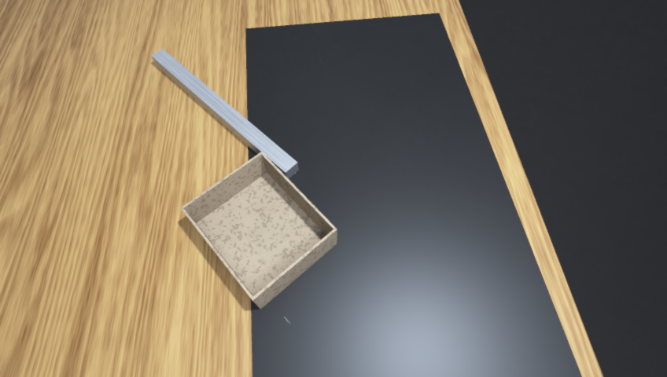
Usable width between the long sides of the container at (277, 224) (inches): 2.8
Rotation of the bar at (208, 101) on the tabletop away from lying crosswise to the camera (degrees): 43
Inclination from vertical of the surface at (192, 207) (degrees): 1
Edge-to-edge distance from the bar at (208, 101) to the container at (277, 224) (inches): 0.2
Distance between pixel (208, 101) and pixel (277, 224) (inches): 5.4
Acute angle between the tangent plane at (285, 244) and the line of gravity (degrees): 90
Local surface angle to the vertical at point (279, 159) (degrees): 89
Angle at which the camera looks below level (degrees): 62
